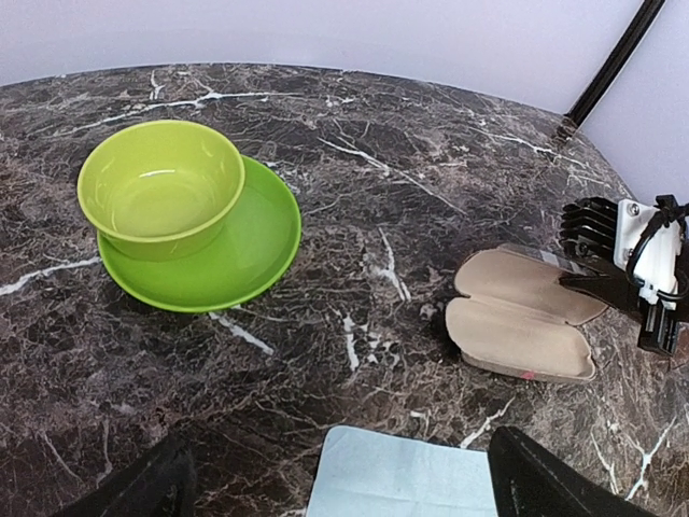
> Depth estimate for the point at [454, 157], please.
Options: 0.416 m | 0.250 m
0.416 m
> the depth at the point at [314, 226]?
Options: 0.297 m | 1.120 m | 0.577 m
0.297 m
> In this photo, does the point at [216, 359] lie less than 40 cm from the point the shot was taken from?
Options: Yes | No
Yes
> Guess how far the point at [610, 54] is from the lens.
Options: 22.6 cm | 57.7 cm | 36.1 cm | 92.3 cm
57.7 cm
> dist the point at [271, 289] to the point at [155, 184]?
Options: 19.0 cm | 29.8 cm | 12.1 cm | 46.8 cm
12.1 cm
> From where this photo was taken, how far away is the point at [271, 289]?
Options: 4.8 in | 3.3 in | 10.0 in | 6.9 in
10.0 in
